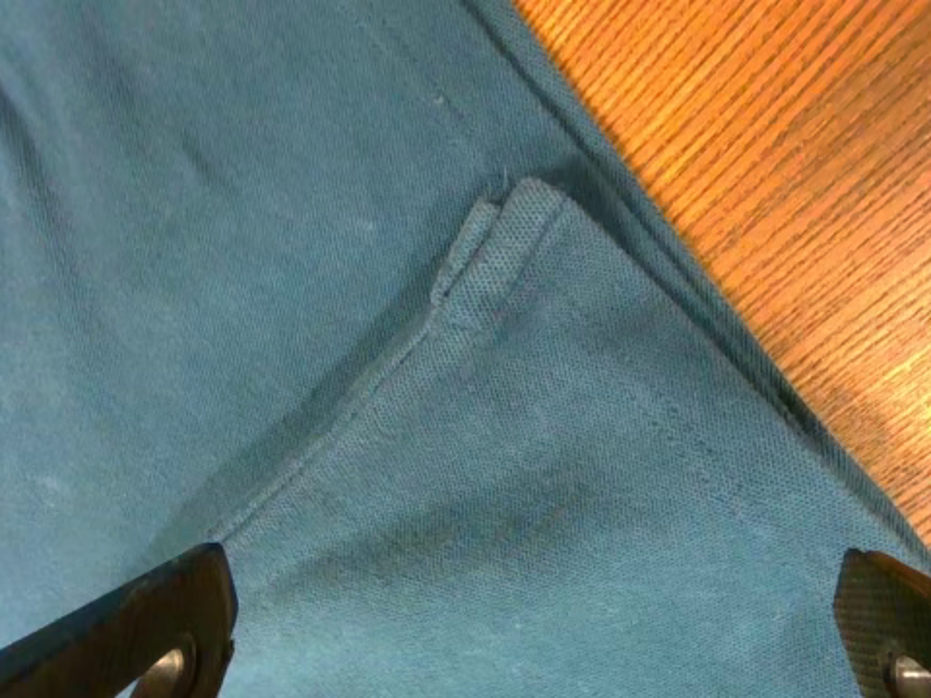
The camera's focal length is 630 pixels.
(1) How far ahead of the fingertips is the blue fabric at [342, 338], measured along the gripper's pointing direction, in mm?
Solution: 84
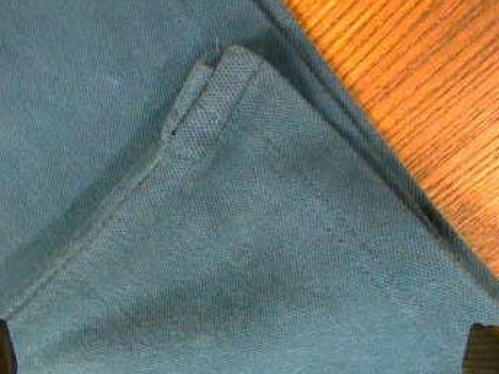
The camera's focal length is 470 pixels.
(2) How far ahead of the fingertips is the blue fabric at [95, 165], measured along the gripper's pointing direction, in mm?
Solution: 84
